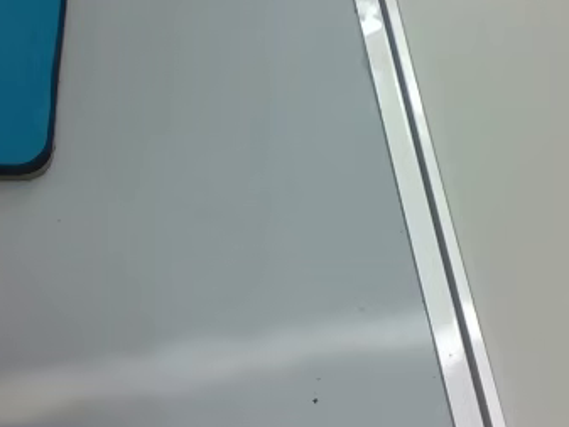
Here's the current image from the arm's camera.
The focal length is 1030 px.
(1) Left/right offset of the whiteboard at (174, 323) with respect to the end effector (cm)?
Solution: Probably 4.2cm to the left.
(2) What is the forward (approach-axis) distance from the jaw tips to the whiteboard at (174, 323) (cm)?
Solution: 20.7cm or so.
